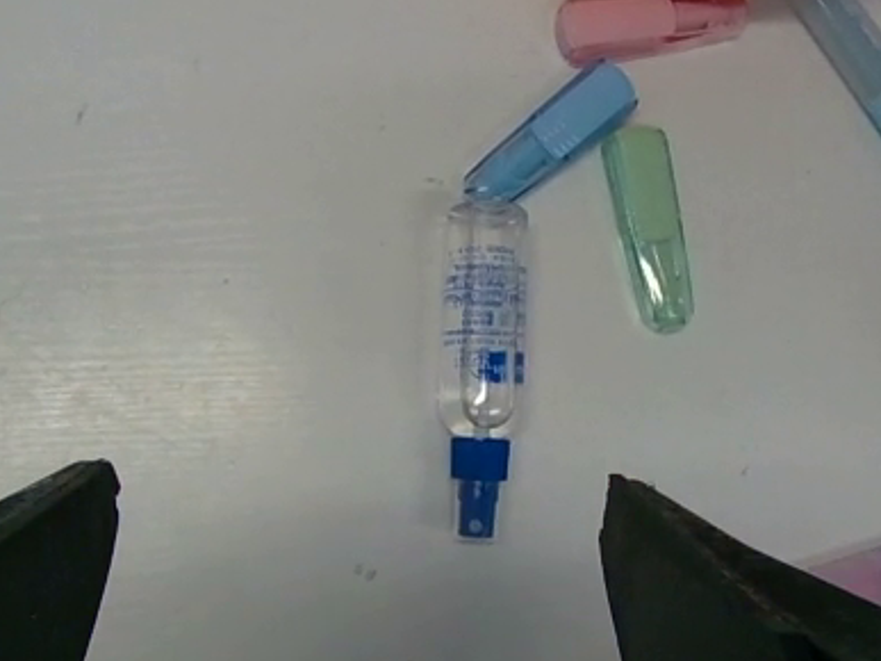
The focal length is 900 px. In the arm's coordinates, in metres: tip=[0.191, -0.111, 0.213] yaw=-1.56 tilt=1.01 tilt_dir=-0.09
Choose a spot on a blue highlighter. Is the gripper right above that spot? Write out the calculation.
Blue highlighter: at (549, 135)
Going straight down, the gripper lands at: (290, 495)
Error right in the picture ≈ 0.101 m
Error up in the picture ≈ 0.145 m
Picture right, in the arm's axes = (cos(yaw), sin(yaw)) = (cos(-1.56), sin(-1.56)) = (0.011, -1.000)
Picture up, in the arm's axes = (-sin(yaw), cos(yaw)) = (1.000, 0.011)
Move = error right × picture right + error up × picture up = 0.101 × (0.011, -1.000) + 0.145 × (1.000, 0.011) = (0.146, -0.099) m
Goal = tip + move = (0.191, -0.111) + (0.146, -0.099) = (0.337, -0.210) m
Length of the move = √(0.146² + (-0.099)²) = 0.176 m
Lined up (within 0.02 m)? 0.176 ≥ 0.02, so no
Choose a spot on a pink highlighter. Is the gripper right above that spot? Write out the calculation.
Pink highlighter: at (645, 23)
Going straight down, the gripper lands at: (290, 495)
Error right in the picture ≈ 0.142 m
Error up in the picture ≈ 0.196 m
Picture right, in the arm's axes = (cos(yaw), sin(yaw)) = (cos(-1.56), sin(-1.56)) = (0.011, -1.000)
Picture up, in the arm's axes = (-sin(yaw), cos(yaw)) = (1.000, 0.011)
Move = error right × picture right + error up × picture up = 0.142 × (0.011, -1.000) + 0.196 × (1.000, 0.011) = (0.198, -0.140) m
Goal = tip + move = (0.191, -0.111) + (0.198, -0.140) = (0.389, -0.251) m
Length of the move = √(0.198² + (-0.140)²) = 0.242 m
Lined up (within 0.02 m)? 0.242 ≥ 0.02, so no
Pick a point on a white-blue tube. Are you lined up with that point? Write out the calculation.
White-blue tube: at (481, 324)
Going straight down, the gripper lands at: (290, 495)
Error right in the picture ≈ 0.069 m
Error up in the picture ≈ 0.063 m
Picture right, in the arm's axes = (cos(yaw), sin(yaw)) = (cos(-1.56), sin(-1.56)) = (0.011, -1.000)
Picture up, in the arm's axes = (-sin(yaw), cos(yaw)) = (1.000, 0.011)
Move = error right × picture right + error up × picture up = 0.069 × (0.011, -1.000) + 0.063 × (1.000, 0.011) = (0.064, -0.068) m
Goal = tip + move = (0.191, -0.111) + (0.064, -0.068) = (0.255, -0.179) m
Length of the move = √(0.064² + (-0.068)²) = 0.093 m
Lined up (within 0.02 m)? 0.093 ≥ 0.02, so no
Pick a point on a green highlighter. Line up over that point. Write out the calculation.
Green highlighter: at (645, 231)
Going straight down, the gripper lands at: (290, 495)
Error right in the picture ≈ 0.141 m
Error up in the picture ≈ 0.107 m
Picture right, in the arm's axes = (cos(yaw), sin(yaw)) = (cos(-1.56), sin(-1.56)) = (0.011, -1.000)
Picture up, in the arm's axes = (-sin(yaw), cos(yaw)) = (1.000, 0.011)
Move = error right × picture right + error up × picture up = 0.141 × (0.011, -1.000) + 0.107 × (1.000, 0.011) = (0.109, -0.140) m
Goal = tip + move = (0.191, -0.111) + (0.109, -0.140) = (0.300, -0.251) m
Length of the move = √(0.109² + (-0.140)²) = 0.177 m
Lined up to begin with (within 0.02 m)? 0.177 ≥ 0.02, so no
